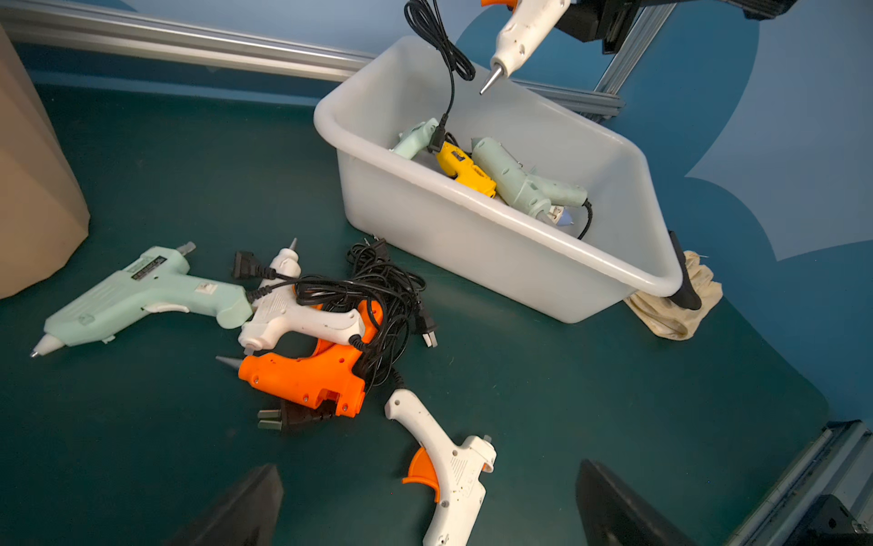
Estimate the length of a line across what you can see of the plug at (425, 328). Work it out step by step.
True span ≈ 3.7 cm
Edges: (425, 307), (426, 344)
Apparent span = √((426 − 425)² + (344 − 307)²) = 37 px
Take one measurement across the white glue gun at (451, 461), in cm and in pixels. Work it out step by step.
True span ≈ 7.5 cm
Edges: (409, 472), (494, 450)
Apparent span = √((494 − 409)² + (472 − 450)²) = 88 px
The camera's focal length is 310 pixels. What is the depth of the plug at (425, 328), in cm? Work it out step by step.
Distance = focal length × true span ÷ apparent span = 310 × 3.7 ÷ 37 = 31.0 cm
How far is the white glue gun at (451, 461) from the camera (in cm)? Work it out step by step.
Distance = focal length × true span ÷ apparent span = 310 × 7.5 ÷ 88 = 26.4 cm
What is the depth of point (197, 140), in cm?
36.9
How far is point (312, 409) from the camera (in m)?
0.241
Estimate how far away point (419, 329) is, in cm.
30.9
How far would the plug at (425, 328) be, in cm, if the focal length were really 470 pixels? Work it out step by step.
Distance = focal length × true span ÷ apparent span = 470 × 3.7 ÷ 37 = 47.0 cm
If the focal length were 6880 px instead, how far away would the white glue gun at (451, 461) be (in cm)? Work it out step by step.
Distance = focal length × true span ÷ apparent span = 6880 × 7.5 ÷ 88 = 586.4 cm
